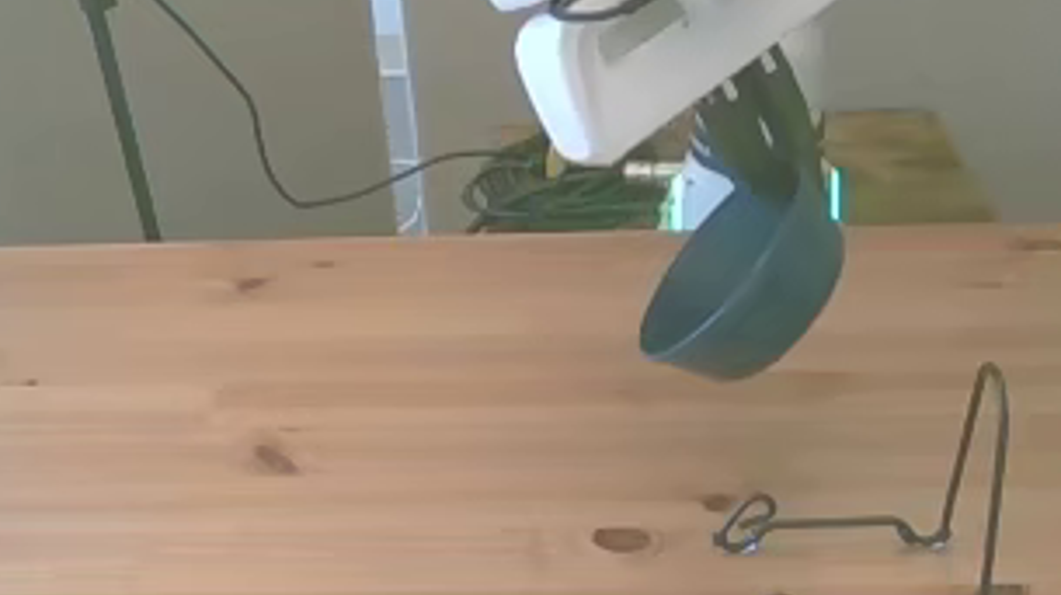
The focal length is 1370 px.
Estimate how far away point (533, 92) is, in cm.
65.5
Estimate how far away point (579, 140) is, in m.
0.644
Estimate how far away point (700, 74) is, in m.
0.668
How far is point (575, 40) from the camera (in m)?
0.633
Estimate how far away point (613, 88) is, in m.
0.648
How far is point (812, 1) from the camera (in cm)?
69.3
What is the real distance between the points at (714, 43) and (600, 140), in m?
0.080
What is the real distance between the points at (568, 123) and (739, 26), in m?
0.105
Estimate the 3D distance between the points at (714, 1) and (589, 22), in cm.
7.1
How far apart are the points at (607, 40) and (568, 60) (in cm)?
2.8
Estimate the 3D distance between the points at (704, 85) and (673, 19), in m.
0.036
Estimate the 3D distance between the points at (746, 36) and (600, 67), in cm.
8.4
